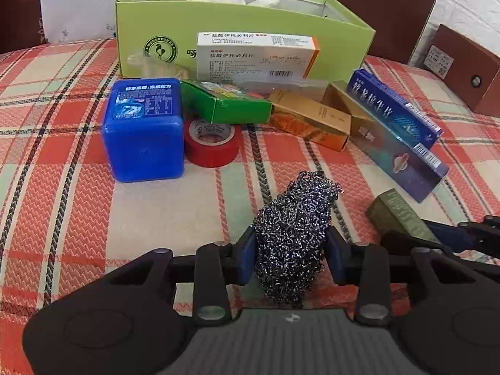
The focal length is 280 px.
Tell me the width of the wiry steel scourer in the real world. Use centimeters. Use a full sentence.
A grasp on the wiry steel scourer requires a jaw opening of about 3.7 cm.

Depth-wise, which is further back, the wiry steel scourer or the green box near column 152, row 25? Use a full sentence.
Of the wiry steel scourer and the green box near column 152, row 25, the one with the larger depth is the green box.

